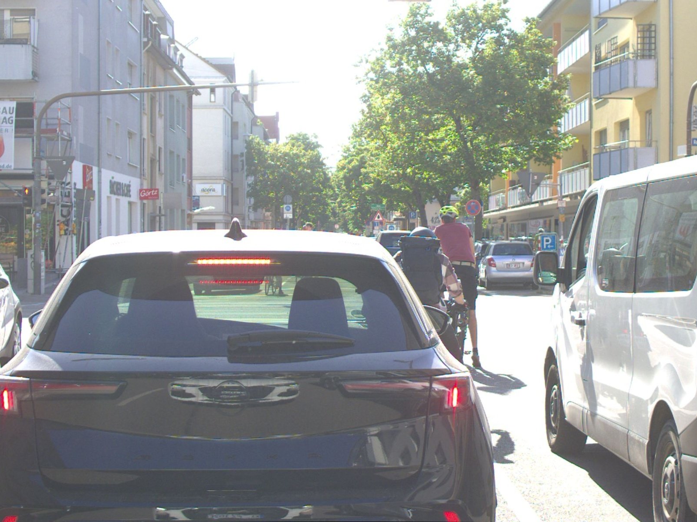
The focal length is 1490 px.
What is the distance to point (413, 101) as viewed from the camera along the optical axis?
55.2m

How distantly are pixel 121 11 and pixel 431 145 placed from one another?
1377cm

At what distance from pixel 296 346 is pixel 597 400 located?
481 centimetres

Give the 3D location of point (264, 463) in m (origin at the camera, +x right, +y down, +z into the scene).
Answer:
(-0.26, 0.63, 4.63)

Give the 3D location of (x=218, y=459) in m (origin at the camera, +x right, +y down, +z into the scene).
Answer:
(-0.40, 0.61, 4.58)

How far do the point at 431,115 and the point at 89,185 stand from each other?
13.7 metres

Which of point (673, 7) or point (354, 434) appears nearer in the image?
point (354, 434)

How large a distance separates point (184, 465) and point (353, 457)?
0.53 m

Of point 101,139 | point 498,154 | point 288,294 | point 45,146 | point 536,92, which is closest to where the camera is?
point 288,294

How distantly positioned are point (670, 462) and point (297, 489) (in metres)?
3.36

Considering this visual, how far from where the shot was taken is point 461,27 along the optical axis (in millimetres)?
57293

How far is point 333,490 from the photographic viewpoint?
4.63m

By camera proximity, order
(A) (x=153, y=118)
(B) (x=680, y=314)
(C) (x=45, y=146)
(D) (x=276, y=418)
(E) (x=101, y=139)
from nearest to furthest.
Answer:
(D) (x=276, y=418)
(B) (x=680, y=314)
(C) (x=45, y=146)
(E) (x=101, y=139)
(A) (x=153, y=118)

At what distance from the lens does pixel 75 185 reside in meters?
44.5

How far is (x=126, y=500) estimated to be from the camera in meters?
4.60

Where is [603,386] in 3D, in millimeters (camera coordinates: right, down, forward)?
(1543, 759, 9046)

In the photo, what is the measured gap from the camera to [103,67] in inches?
1960

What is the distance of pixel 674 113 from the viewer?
4708cm

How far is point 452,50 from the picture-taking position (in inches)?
2272

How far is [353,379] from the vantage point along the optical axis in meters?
4.72

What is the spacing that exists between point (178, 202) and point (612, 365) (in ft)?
207

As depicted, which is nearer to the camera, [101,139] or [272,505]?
[272,505]

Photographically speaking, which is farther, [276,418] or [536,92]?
[536,92]
